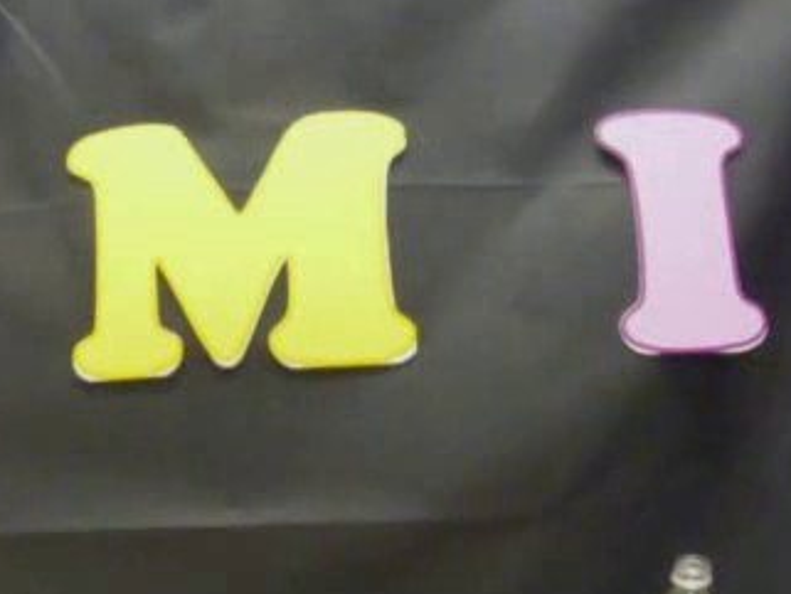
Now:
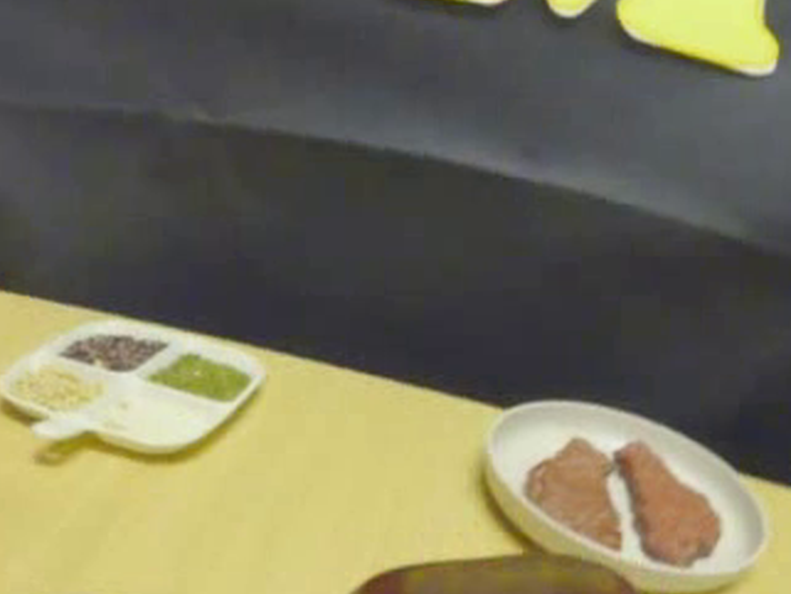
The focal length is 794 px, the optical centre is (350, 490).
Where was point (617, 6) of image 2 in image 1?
[268, 341]
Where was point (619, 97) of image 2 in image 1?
[296, 422]
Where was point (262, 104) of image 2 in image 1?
[19, 506]
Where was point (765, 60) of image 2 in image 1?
[406, 345]
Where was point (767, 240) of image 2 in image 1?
[455, 504]
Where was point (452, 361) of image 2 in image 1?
out of view
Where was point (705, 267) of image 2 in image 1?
[409, 544]
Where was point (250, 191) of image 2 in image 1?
[33, 577]
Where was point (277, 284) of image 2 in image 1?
out of view
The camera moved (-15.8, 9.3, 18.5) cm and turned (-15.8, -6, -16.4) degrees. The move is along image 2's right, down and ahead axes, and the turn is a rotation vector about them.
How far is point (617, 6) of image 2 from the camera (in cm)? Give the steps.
Same point in image 1: (268, 341)
Lens distortion: too large to triangulate
Estimated depth ≈ 54.8 cm
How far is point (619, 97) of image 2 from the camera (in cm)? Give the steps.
Same point in image 1: (296, 422)
Lens distortion: too large to triangulate
Estimated depth ≈ 58.6 cm
